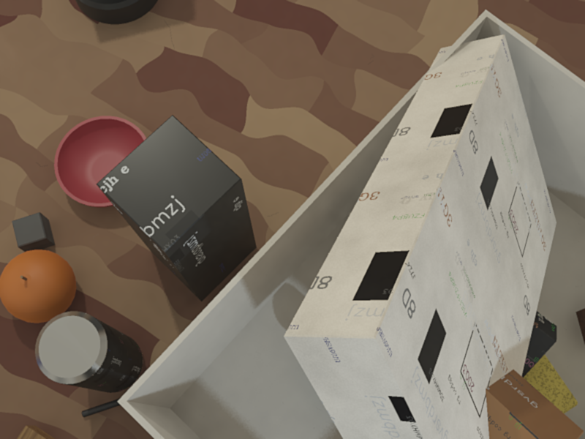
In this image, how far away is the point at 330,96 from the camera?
28.29 inches

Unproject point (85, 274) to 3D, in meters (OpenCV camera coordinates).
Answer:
(-0.196, 0.052, 0.667)

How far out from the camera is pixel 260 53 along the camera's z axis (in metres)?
0.73

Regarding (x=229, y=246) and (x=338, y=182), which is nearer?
(x=338, y=182)

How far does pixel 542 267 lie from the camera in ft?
1.89

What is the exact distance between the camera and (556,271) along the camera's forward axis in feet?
2.17

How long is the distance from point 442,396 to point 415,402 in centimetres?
3.6

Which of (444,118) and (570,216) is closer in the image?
(444,118)

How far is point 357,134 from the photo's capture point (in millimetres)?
706

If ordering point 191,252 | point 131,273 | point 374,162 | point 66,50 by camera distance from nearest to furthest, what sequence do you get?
point 191,252, point 374,162, point 131,273, point 66,50

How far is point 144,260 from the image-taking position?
0.67m

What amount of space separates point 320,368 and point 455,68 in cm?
27.0

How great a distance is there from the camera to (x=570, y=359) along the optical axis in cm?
63.9

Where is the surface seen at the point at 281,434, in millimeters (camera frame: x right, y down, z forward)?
(-10, 189, 622)

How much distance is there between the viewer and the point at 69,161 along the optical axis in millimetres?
683

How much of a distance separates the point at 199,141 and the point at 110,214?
0.733ft

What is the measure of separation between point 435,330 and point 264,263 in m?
0.17
